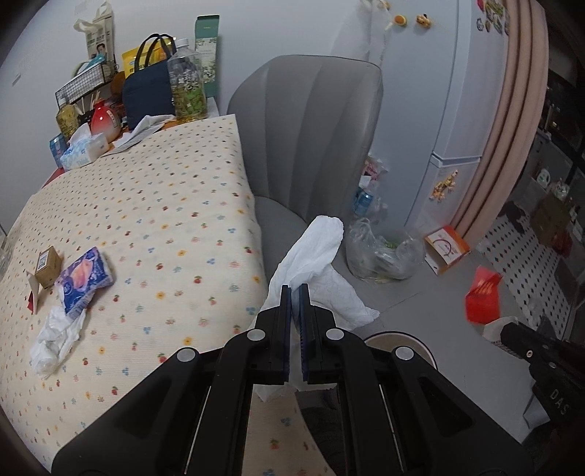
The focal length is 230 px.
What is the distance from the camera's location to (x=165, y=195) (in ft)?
0.857

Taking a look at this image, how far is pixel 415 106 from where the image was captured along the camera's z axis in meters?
0.701

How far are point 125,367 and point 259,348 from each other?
0.140 metres

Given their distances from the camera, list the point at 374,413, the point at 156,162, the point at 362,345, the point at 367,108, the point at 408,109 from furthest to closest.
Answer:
the point at 408,109
the point at 367,108
the point at 156,162
the point at 362,345
the point at 374,413

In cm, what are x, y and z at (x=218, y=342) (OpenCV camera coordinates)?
(-5.3, 7.7, 14.1)

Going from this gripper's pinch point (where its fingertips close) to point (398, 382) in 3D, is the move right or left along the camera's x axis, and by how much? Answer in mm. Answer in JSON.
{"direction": "right", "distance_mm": 34}

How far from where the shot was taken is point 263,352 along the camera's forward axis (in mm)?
73

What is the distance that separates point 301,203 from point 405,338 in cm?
46.0

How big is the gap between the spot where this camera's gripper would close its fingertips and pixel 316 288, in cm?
1.5

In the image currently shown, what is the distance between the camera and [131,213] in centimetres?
23.8

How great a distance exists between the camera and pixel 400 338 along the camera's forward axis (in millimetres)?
442

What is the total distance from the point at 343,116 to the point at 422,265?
3.186 ft

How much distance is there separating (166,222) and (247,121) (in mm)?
502

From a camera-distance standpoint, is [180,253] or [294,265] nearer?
[294,265]

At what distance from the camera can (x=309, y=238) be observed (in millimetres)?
144

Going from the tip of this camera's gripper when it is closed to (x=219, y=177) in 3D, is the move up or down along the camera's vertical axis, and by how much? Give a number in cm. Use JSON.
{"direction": "up", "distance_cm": 11.3}

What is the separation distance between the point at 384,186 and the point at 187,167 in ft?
3.293

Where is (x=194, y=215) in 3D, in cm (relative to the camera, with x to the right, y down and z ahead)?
(-10.8, -2.1, 23.2)

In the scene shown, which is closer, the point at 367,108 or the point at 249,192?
the point at 249,192

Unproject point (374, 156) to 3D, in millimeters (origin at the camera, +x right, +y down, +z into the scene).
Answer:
(427, -402, 1066)

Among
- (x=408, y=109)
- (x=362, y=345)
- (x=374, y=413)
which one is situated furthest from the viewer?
(x=408, y=109)

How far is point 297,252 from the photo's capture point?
0.142 metres

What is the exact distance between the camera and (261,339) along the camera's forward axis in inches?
2.97

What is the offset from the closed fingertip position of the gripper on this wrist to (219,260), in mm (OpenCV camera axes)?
(-64, -12, 62)

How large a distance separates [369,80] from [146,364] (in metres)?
0.554

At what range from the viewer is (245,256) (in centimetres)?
20.0

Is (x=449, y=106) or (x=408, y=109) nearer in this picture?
(x=449, y=106)
